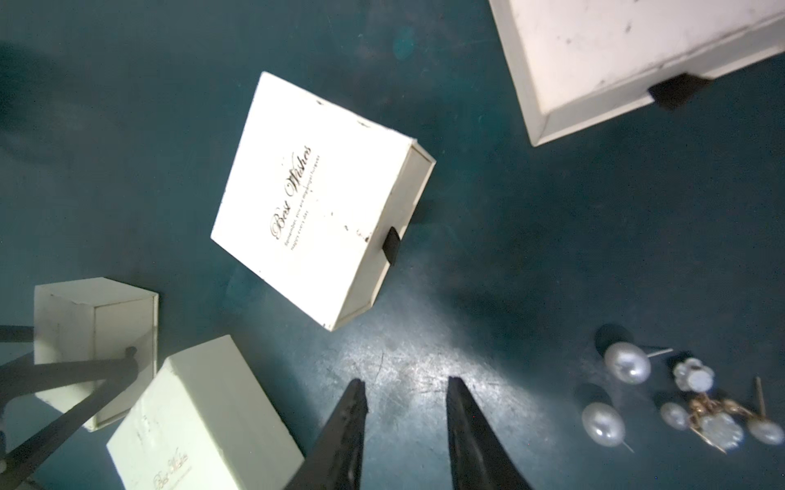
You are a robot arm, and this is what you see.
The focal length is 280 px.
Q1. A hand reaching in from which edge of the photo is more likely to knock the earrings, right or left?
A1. right

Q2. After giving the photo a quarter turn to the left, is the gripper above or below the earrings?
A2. below

